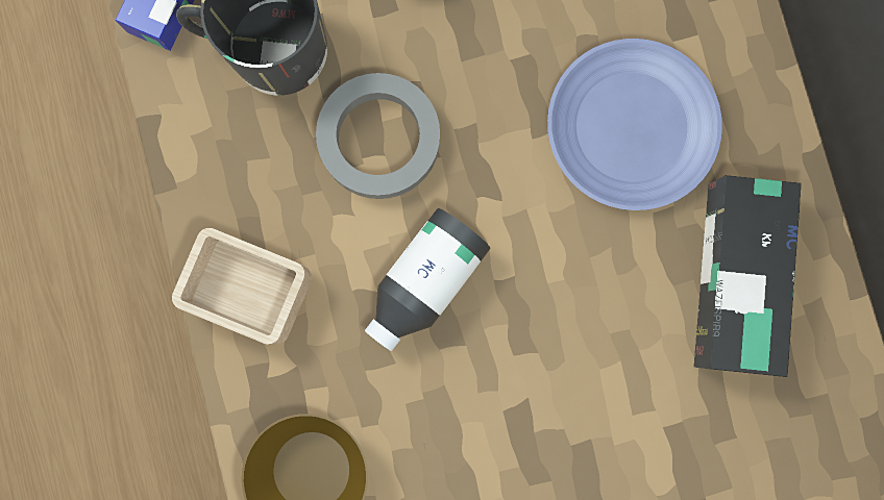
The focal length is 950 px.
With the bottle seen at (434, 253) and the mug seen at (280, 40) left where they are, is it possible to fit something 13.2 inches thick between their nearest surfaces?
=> no
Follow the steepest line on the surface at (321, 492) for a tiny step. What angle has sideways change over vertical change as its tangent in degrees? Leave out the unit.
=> 90
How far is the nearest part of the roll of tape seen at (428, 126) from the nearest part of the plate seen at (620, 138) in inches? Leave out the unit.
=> 3.9
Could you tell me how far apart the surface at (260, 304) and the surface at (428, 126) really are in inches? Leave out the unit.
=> 8.8
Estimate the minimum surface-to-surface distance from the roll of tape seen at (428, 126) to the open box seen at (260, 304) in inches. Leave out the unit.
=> 3.2
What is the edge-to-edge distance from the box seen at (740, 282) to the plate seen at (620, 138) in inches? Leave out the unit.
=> 0.3
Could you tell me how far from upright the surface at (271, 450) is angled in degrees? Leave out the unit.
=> 26
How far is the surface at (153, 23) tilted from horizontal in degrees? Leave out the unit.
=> 0
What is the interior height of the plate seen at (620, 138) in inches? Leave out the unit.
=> 0.5
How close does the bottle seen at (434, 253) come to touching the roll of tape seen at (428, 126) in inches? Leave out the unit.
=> 1.2
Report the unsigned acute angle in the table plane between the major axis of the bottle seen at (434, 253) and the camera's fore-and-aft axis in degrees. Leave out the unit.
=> 34
